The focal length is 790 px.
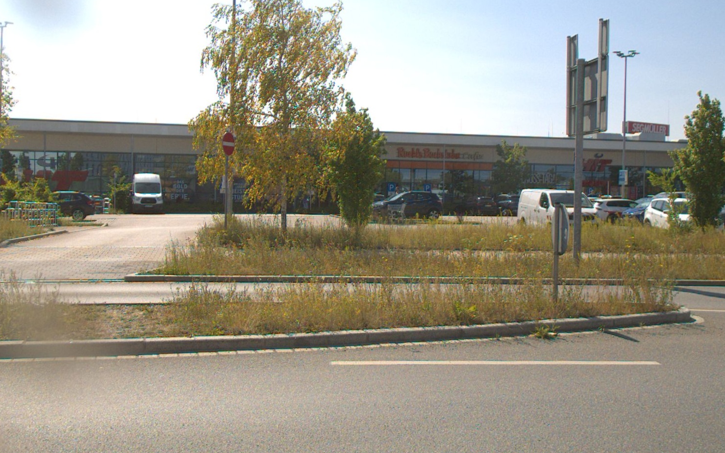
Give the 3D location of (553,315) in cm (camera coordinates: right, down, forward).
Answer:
(216, 96, 906)

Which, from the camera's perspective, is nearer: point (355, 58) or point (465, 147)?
point (355, 58)

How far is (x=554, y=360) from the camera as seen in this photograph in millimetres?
7317

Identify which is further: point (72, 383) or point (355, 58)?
point (355, 58)

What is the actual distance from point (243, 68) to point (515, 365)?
54.6ft

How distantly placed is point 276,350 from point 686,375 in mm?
3613

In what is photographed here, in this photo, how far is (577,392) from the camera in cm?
615

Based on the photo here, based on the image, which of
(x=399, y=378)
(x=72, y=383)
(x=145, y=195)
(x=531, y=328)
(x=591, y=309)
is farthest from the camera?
(x=145, y=195)

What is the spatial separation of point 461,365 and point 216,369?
2078 millimetres

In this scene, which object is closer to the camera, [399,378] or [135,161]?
[399,378]

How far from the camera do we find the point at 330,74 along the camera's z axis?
22414 mm

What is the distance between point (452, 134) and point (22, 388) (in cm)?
6249

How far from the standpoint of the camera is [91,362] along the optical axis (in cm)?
680

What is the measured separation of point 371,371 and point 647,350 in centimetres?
298

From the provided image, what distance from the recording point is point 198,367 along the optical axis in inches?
260

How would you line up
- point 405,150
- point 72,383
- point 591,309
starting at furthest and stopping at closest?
point 405,150, point 591,309, point 72,383

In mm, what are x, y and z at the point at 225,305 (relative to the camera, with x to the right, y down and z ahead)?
(-1490, 817, 8573)

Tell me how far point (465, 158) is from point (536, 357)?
65.7 metres

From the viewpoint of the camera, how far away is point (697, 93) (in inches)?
1143

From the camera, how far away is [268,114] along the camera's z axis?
73.5ft

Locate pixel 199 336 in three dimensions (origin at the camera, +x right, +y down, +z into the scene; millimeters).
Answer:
(-1536, 989, 7444)

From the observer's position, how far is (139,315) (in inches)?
347

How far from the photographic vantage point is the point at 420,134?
6627 centimetres
